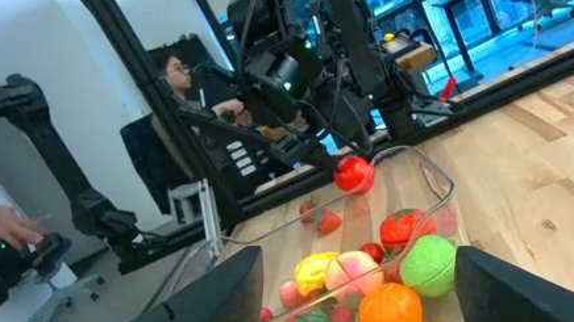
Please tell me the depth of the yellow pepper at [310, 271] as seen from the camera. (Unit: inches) about 15 inches
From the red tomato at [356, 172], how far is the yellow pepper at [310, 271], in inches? about 11 inches
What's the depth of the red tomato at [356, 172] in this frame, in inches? about 25 inches
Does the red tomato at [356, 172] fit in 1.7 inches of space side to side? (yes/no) no
